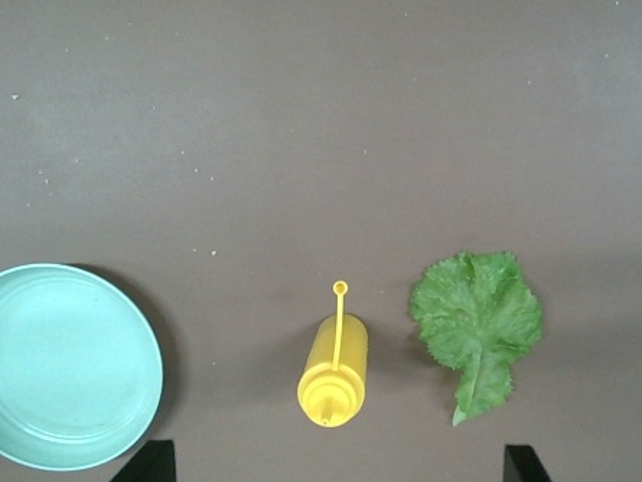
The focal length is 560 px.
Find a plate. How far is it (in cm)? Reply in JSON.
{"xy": [52, 357], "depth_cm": 52.6}
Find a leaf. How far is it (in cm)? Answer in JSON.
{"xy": [475, 308], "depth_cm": 52.2}
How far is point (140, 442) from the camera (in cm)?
54.6
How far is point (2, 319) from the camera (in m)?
0.517
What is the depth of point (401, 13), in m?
0.491
